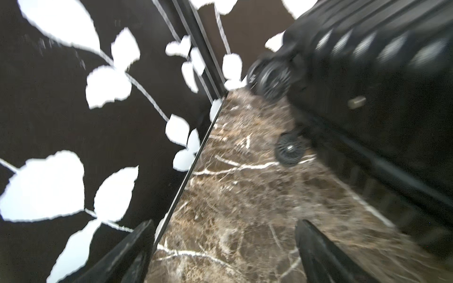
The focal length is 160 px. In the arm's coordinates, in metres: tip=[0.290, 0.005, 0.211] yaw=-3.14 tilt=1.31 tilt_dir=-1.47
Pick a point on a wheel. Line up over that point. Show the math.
Wheel: at (290, 148)
Where the gripper would land: (274, 280)
Offset right in the image ≈ 0.077 m
Offset up in the image ≈ 0.170 m
Image right, in the arm's axes = (cos(yaw), sin(yaw)) = (cos(-3.14), sin(-3.14)) = (-1.000, -0.002)
Image up, in the arm's axes = (-sin(yaw), cos(yaw)) = (0.002, -1.000)
Move = offset right · image right + offset up · image up = 0.077 · (-1.000, -0.002) + 0.170 · (0.002, -1.000) = (-0.077, -0.170) m
New position = tip + move = (0.290, 0.005) + (-0.077, -0.170) = (0.213, -0.165) m
Length of the move = √((-0.077)² + (-0.170)²) = 0.187 m
Lined up already (within 0.02 m)? 0.187 ≥ 0.02, so no
